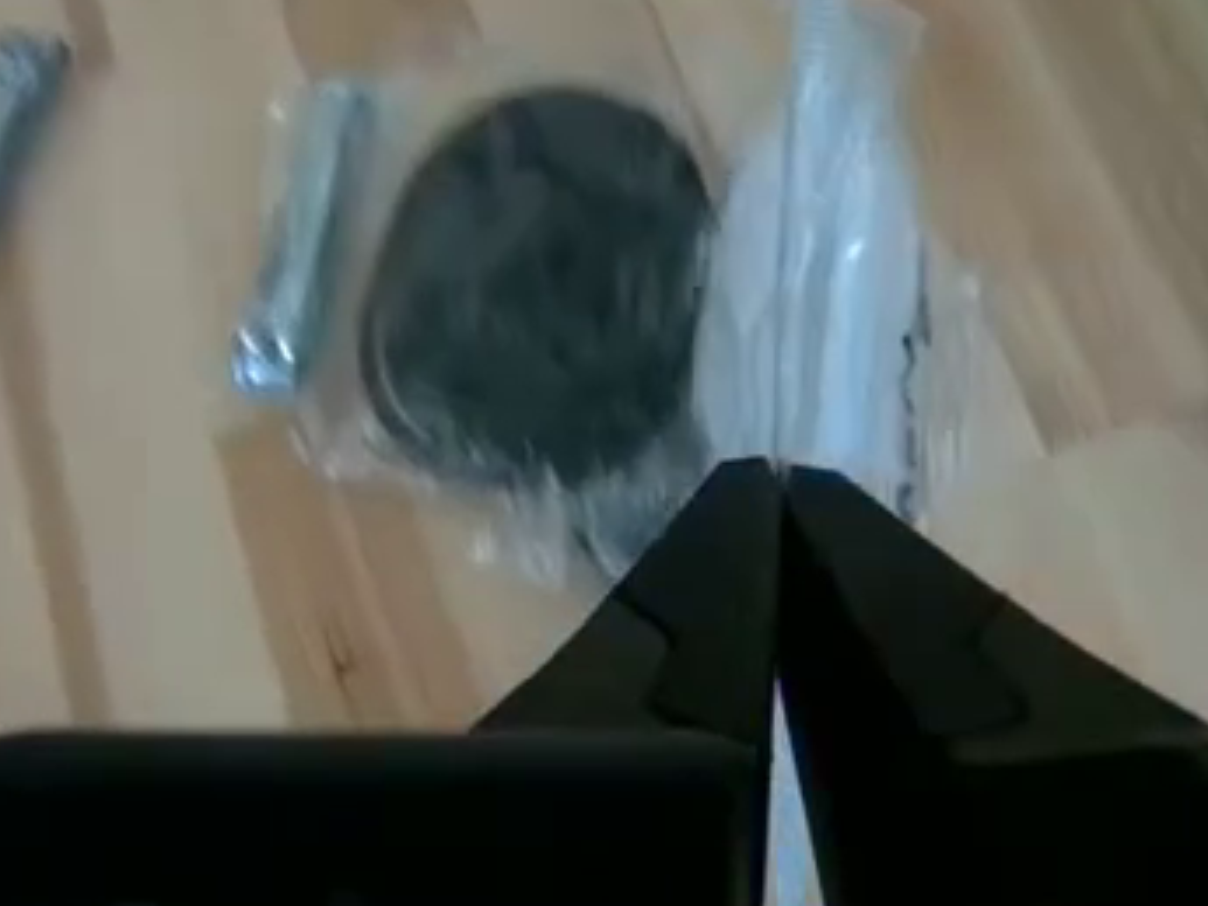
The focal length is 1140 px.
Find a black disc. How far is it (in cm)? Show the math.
Position in the image: (537, 285)
Edge pixels: (376, 266), (699, 307)
Apparent size = √((699 − 376)² + (307 − 266)²) = 326 px
Physical size ≈ 7.6 cm
Distance from the camera = focal length × physical size ÷ apparent size = 1140 × 7.6 ÷ 326 = 26.6 cm
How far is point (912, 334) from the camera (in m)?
0.27
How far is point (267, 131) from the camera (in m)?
0.28
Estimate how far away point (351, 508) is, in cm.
25.5
